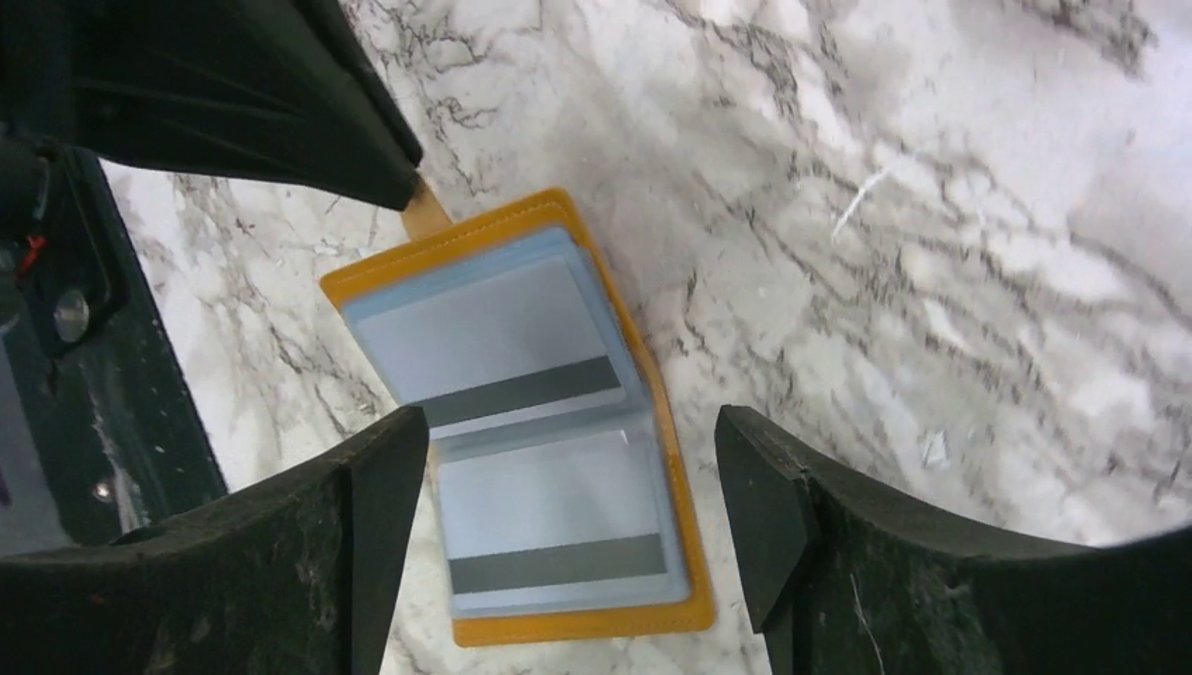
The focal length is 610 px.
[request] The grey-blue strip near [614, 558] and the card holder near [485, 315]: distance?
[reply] 0.094 m
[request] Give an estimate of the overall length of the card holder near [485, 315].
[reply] 0.150 m
